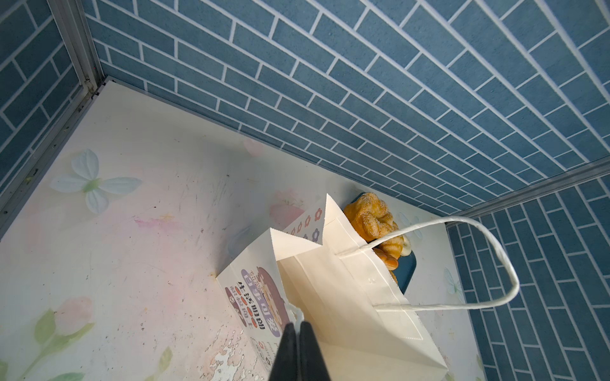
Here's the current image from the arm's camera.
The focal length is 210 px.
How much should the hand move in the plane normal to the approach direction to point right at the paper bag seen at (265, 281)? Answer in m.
left: 0.027 meters, down: 0.055 meters

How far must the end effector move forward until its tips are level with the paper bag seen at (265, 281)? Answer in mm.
roughly 84 millimeters

